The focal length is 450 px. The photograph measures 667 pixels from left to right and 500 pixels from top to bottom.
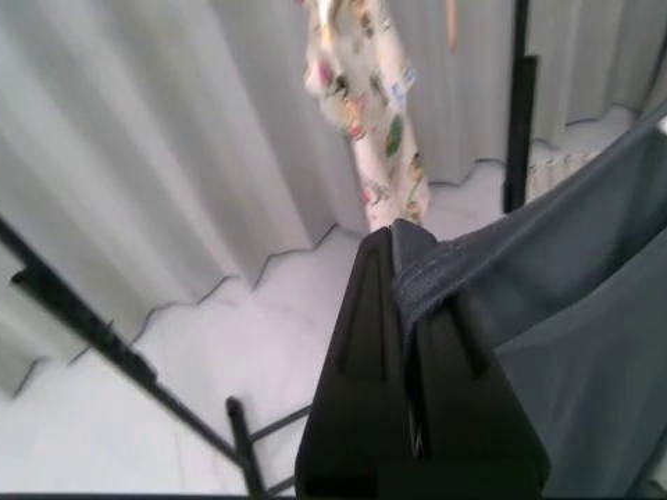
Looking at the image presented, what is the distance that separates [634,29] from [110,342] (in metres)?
1.833

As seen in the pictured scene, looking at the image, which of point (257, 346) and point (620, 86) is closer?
point (257, 346)

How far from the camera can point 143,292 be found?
4.735 ft

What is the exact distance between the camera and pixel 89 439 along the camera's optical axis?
1.241 metres

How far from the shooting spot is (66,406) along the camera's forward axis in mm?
1330

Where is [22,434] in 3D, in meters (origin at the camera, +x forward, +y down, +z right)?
(1.300, 0.516, -0.866)

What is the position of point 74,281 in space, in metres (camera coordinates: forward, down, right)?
(1.264, 0.085, -0.703)

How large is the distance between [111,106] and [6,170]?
277 millimetres

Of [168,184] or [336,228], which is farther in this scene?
[336,228]

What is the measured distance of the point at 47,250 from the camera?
1.193 metres

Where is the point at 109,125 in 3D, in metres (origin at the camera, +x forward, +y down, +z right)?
(1.102, -0.296, -0.532)

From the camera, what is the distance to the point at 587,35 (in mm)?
1518

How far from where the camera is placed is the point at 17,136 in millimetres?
1045

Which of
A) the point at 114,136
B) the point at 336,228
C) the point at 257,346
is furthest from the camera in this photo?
the point at 336,228

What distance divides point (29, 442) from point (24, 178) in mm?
729

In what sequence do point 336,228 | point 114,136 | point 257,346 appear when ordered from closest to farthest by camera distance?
point 114,136
point 257,346
point 336,228

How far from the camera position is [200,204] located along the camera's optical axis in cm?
128.6

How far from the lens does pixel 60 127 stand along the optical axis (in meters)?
1.059

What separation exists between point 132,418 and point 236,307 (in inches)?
16.41

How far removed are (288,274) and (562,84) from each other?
1133 mm

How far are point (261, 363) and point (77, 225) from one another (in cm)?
61.4

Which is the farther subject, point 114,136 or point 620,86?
point 620,86

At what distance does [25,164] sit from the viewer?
3.559 ft
